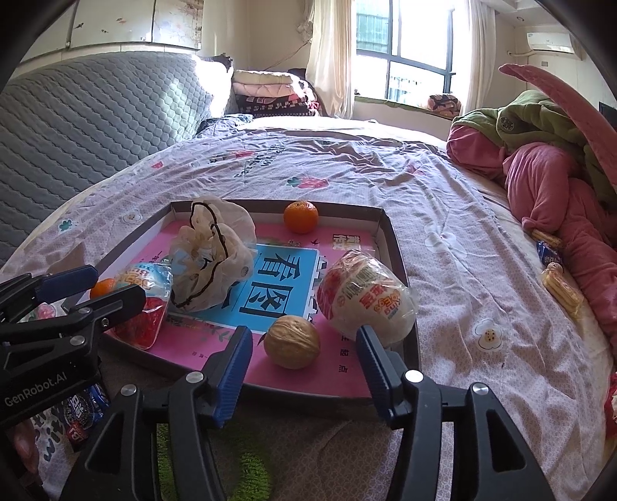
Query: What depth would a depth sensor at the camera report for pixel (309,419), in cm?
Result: 12 centimeters
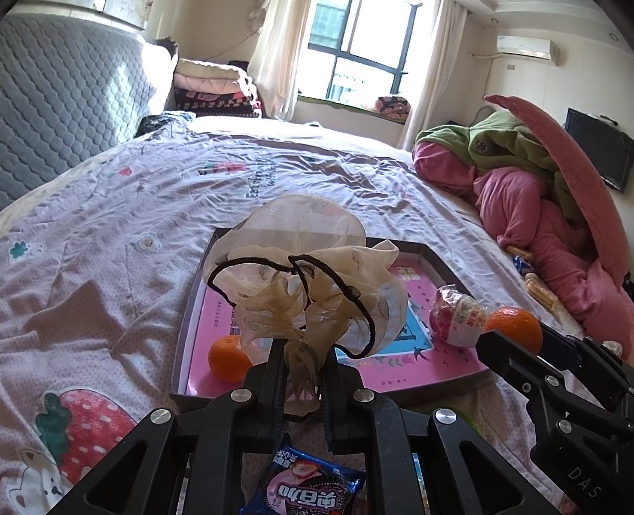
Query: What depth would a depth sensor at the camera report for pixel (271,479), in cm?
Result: 11 centimeters
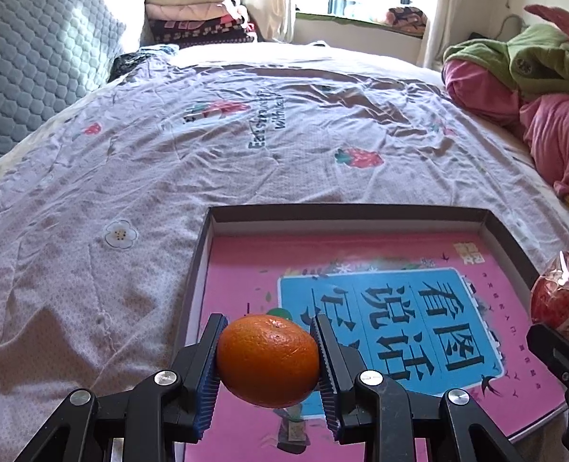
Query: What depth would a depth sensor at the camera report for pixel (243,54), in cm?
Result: 98 centimeters
